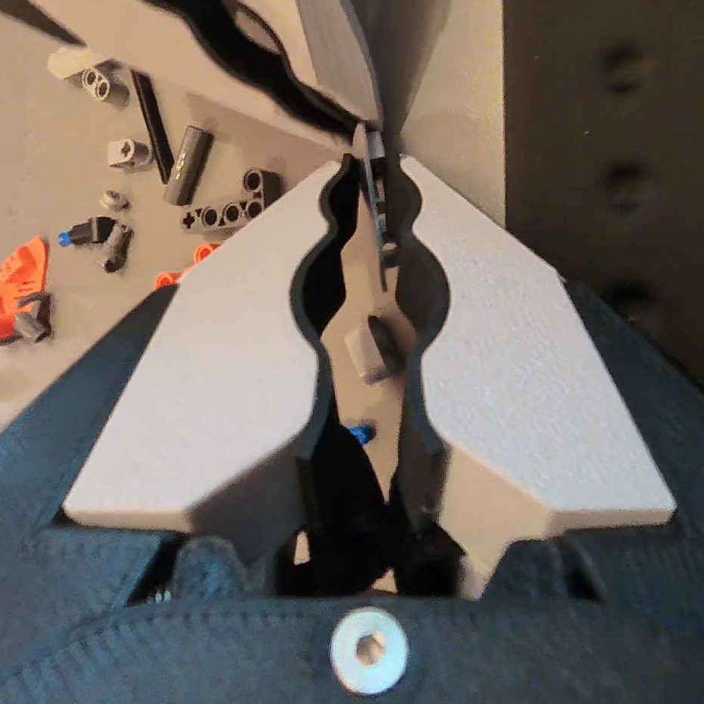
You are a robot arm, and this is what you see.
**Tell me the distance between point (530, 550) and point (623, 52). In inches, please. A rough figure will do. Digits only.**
3

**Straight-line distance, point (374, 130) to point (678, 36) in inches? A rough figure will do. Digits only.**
3

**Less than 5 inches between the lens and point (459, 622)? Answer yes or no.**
Yes

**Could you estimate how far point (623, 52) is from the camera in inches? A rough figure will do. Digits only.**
4

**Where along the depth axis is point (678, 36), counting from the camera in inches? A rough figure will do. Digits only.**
4

